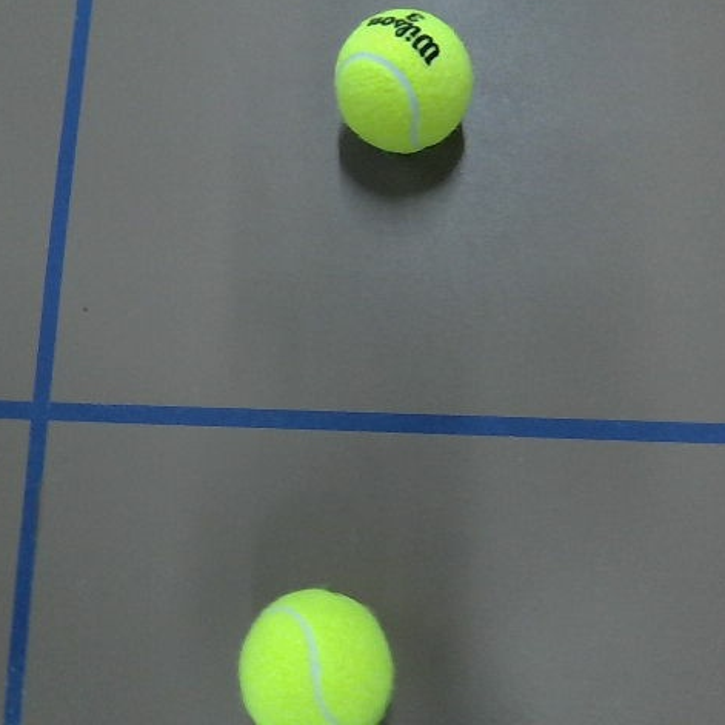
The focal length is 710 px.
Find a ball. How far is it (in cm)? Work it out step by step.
Location: (316, 667)
Edge pixels: (240, 657), (390, 657)
Apparent size = 390 − 240 = 150 px
True size ≈ 6.6 cm
Distance from the camera = focal length × true size ÷ apparent size = 710 × 6.6 ÷ 150 = 31.2 cm
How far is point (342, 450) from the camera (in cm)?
37.2
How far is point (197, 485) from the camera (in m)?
0.377
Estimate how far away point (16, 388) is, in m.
0.397
